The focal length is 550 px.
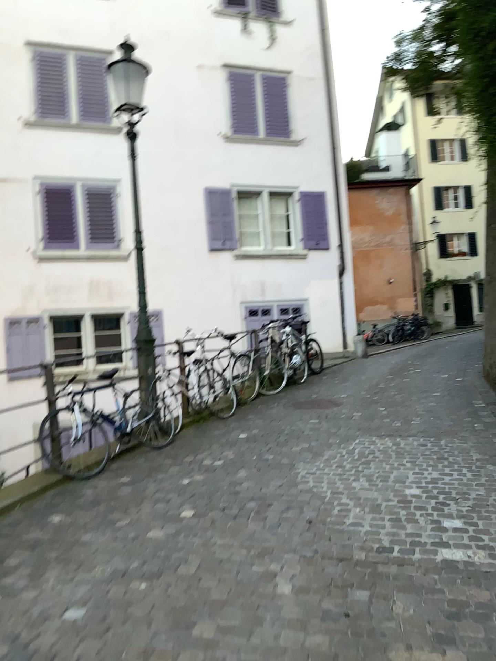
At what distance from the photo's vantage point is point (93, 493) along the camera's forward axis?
407 cm

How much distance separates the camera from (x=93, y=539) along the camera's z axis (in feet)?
10.6

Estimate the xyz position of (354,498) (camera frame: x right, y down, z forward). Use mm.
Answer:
(712, 1165, 3676)

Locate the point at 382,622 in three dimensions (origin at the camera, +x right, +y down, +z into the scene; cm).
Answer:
(56, 124, 229)

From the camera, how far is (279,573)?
2727 mm

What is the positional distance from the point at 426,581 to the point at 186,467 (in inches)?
94.6

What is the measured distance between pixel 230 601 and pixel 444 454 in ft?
8.59

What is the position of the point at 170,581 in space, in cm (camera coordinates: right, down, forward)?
(-37, 126, 270)

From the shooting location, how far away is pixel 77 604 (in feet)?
8.30

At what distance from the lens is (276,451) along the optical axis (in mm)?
4859

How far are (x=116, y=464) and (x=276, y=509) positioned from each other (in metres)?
1.76

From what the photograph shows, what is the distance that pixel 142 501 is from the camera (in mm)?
3857

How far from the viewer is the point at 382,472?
415cm

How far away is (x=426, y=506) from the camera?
3477mm

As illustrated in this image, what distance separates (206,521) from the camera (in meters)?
3.43
